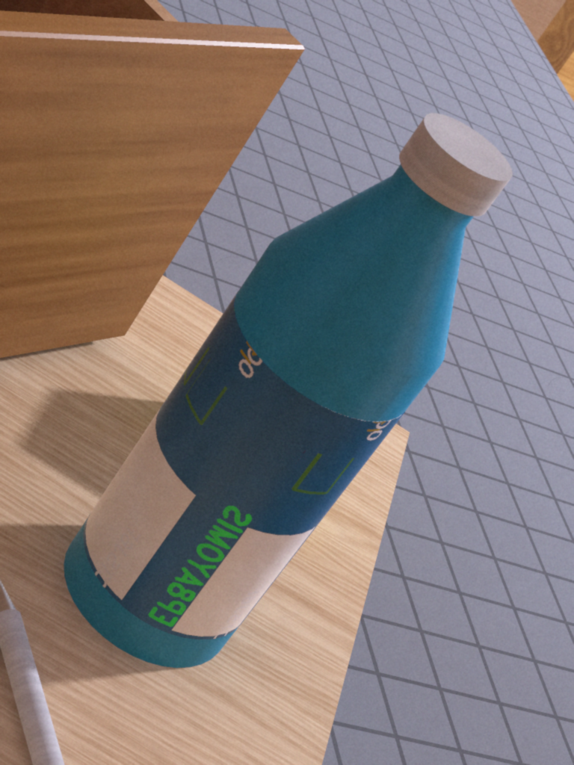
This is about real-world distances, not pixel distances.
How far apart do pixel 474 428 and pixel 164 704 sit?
294mm

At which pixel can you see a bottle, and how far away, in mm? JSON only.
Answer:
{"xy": [282, 405], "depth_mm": 468}

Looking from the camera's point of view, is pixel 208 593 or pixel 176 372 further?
pixel 176 372

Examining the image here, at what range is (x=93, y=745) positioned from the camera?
19.09 inches

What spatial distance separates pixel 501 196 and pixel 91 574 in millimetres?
562

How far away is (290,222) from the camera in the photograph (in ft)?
2.710

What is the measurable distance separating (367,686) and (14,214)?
20.9 centimetres

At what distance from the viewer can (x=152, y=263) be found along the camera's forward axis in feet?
2.034

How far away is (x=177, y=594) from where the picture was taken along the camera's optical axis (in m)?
0.507

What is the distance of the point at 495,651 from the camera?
25.00 inches

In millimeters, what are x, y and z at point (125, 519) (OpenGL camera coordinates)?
(-51, -44, -509)

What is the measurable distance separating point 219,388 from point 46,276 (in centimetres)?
12.2

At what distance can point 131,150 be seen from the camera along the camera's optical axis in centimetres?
55.0

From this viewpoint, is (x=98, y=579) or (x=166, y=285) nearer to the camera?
(x=98, y=579)

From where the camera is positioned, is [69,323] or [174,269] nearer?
[69,323]

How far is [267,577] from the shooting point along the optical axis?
1.689ft

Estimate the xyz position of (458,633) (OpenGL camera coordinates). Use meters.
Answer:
(0.068, -0.099, -0.631)

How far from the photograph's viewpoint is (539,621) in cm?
66.9
